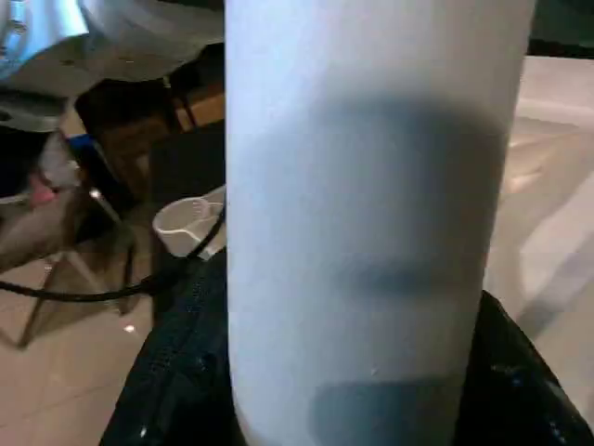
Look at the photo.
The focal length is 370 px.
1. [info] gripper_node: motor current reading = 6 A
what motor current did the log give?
the log gave a motor current of 6 A.
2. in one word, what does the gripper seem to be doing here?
grasping
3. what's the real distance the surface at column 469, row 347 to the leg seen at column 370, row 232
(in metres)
0.032 meters.
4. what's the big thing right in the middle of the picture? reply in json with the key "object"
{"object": "white cylinder"}
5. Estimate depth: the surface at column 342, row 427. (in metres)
0.061 meters.
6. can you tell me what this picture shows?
a big white cylinder stands upright between black gripper fingers, with a white cup, a black cable and some metal legs on a tiled floor in the background.
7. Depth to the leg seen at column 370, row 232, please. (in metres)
0.053 meters.
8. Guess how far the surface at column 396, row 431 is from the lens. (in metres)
0.062 meters.
